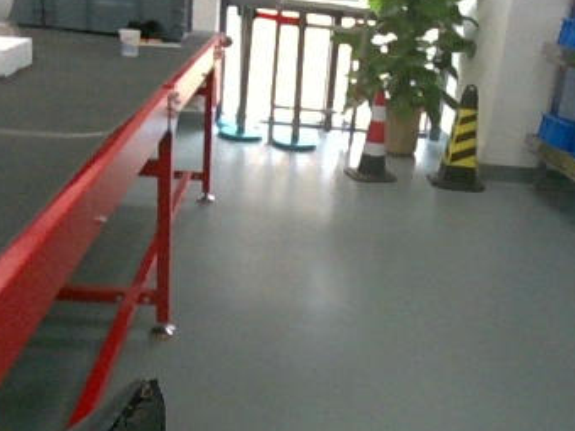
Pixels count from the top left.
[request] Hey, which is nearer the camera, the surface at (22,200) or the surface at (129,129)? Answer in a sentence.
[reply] Looking at the surface at (22,200) and the surface at (129,129), what sits nearer the lens is the surface at (22,200).
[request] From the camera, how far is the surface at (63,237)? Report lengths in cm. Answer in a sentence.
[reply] In camera coordinates, the surface at (63,237) has a depth of 94.8 cm.
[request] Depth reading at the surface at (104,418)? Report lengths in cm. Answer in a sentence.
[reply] The estimated depth of the surface at (104,418) from the camera is 8.9 cm.
